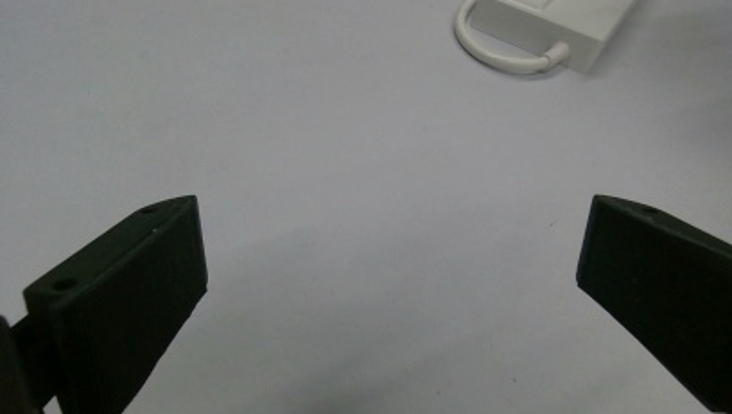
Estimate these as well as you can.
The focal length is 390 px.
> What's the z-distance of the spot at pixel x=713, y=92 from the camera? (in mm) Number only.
258
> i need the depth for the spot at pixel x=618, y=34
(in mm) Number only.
294
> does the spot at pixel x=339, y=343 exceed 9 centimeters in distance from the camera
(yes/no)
yes
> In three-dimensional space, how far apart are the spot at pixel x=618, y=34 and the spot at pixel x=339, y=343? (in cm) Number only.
31.1
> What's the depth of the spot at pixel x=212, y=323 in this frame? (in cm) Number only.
14.2
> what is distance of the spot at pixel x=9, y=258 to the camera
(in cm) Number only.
15.0
